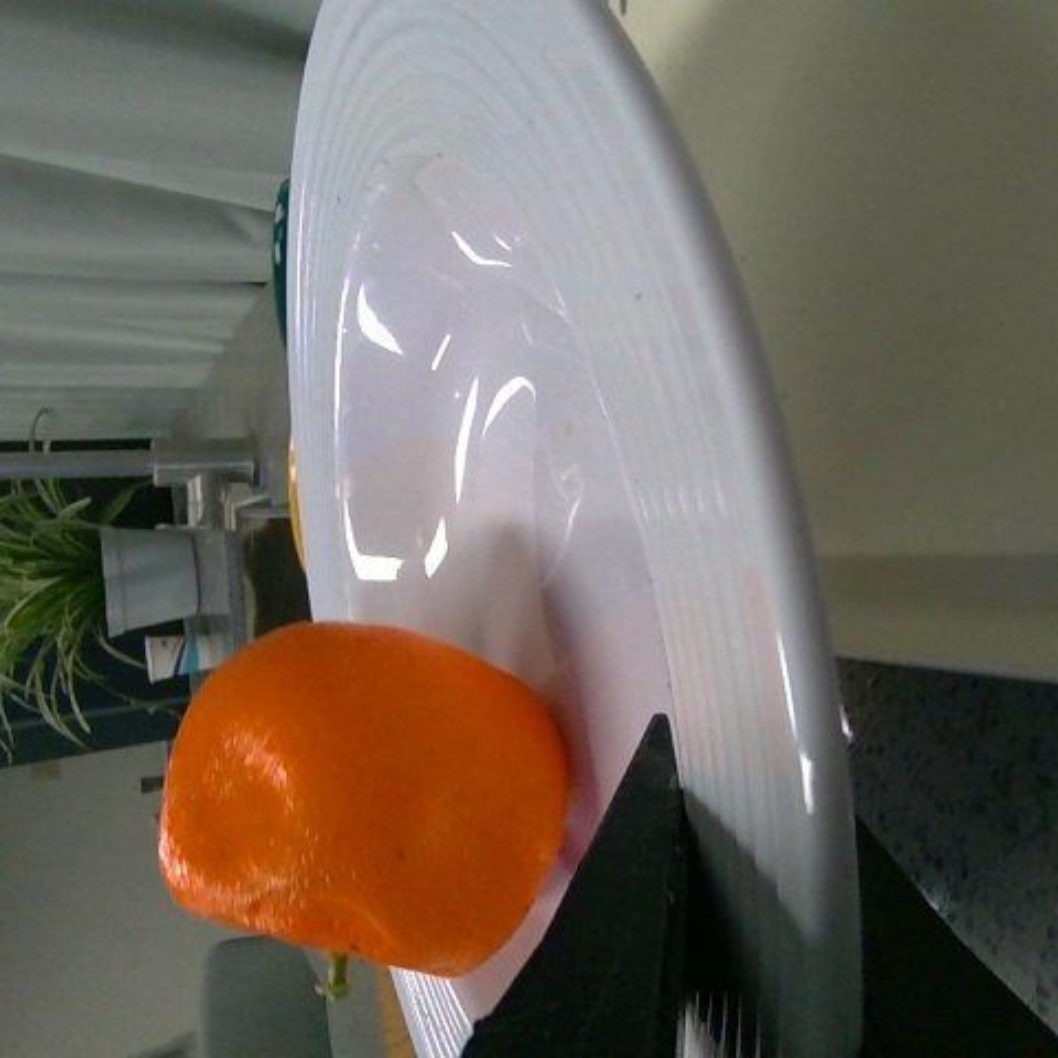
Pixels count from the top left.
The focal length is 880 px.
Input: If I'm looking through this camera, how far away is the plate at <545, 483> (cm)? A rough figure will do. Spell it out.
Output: Fifteen centimetres
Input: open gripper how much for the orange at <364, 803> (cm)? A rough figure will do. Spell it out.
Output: Six centimetres
